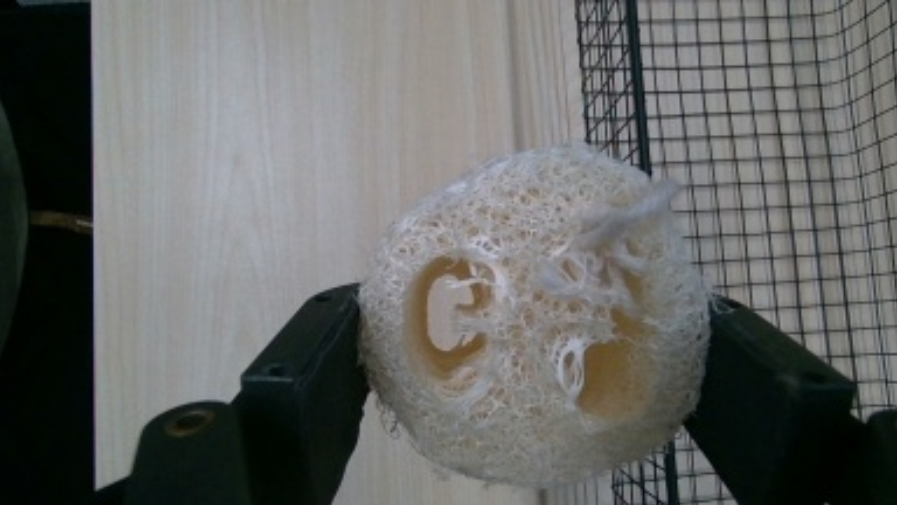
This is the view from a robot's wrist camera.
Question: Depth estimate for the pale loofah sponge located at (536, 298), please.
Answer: 7.4 centimeters

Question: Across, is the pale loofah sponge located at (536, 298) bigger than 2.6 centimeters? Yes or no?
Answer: Yes

